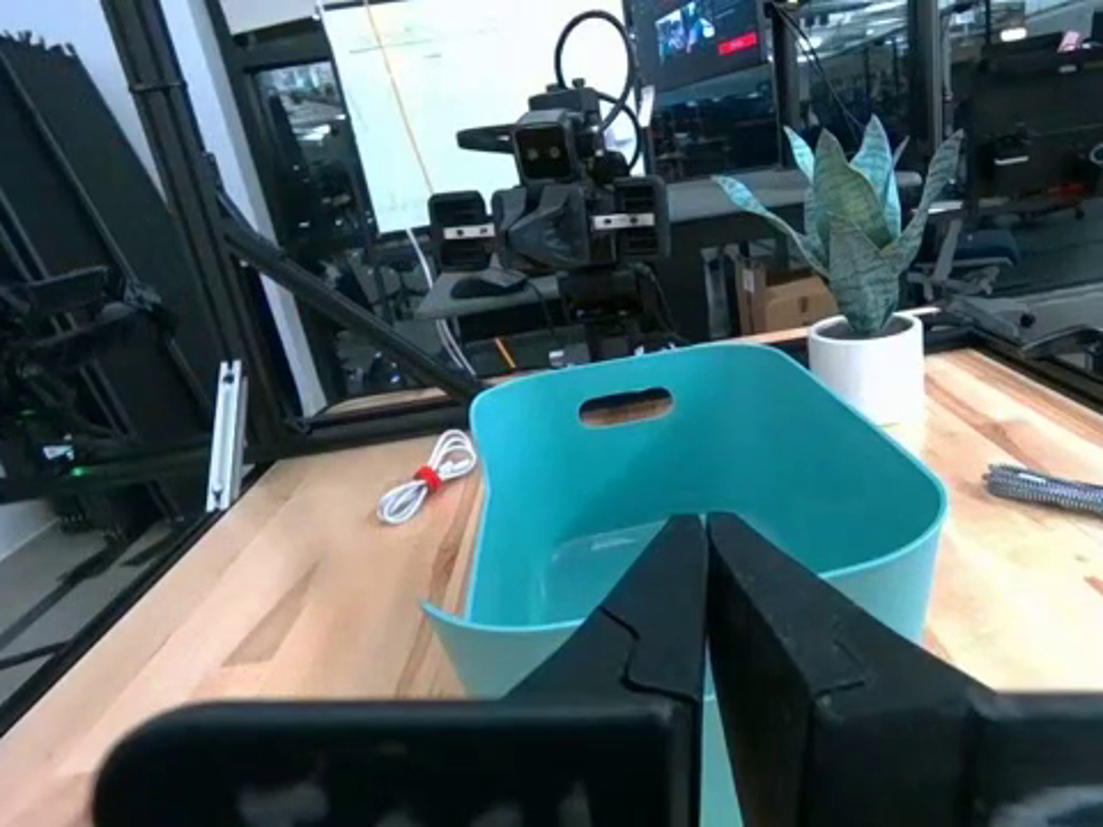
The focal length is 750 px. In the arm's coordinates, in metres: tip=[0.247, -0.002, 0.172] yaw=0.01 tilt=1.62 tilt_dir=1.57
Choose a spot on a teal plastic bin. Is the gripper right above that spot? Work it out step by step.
Teal plastic bin: at (759, 449)
Where the gripper would land: below the image
Offset right in the image ≈ 0.046 m
Offset up in the image ≈ 0.315 m
Image right, in the arm's axes = (cos(yaw), sin(yaw)) = (cos(0.01), sin(0.01)) = (1.000, 0.010)
Image up, in the arm's axes = (-sin(yaw), cos(yaw)) = (-0.010, 1.000)
Move = offset right × image right + offset up × image up = 0.046 × (1.000, 0.010) + 0.315 × (-0.010, 1.000) = (0.043, 0.315) m
New position = tip + move = (0.247, -0.002) + (0.043, 0.315) = (0.290, 0.313) m
Distance to move = √(0.043² + 0.315²) = 0.318 m
Lined up (within 0.02 m)? 0.318 ≥ 0.02, so no
